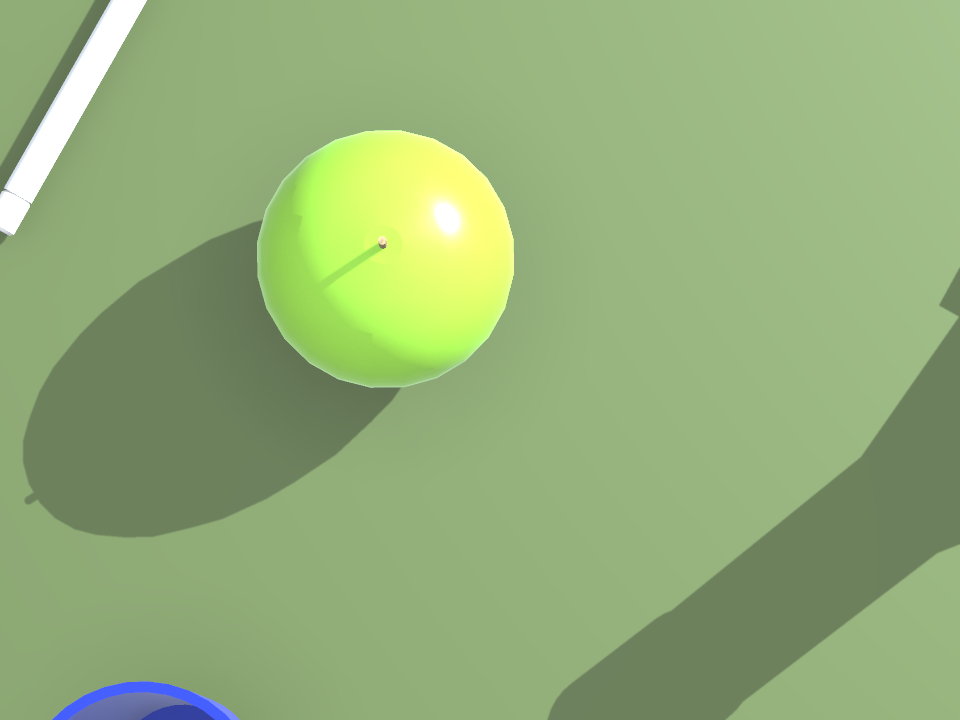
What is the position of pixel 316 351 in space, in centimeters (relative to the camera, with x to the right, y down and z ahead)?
(-5.0, -0.3, 74.3)

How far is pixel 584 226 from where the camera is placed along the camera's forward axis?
0.801m

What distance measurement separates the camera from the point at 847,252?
802 mm

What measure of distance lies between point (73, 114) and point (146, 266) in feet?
0.180

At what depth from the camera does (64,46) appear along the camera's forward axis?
0.803 metres

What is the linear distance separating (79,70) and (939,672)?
0.342 meters

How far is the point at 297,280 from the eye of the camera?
28.84 inches

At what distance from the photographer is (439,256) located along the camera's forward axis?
727 millimetres

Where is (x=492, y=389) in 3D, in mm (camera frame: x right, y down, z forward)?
(4, 10, 796)

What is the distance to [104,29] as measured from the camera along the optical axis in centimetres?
79.3

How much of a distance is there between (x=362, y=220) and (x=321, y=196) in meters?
0.016

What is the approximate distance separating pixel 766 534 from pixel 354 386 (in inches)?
5.64

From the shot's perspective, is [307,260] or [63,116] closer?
[307,260]

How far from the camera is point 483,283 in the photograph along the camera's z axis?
0.737m

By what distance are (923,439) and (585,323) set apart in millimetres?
117

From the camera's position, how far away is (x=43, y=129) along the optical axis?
0.791 metres

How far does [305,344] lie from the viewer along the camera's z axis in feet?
2.440

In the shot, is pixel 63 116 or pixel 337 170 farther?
pixel 63 116

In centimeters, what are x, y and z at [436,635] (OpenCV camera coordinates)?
(-1.4, 9.0, 79.0)

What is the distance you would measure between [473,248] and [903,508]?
0.572ft

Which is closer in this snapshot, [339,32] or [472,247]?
[472,247]
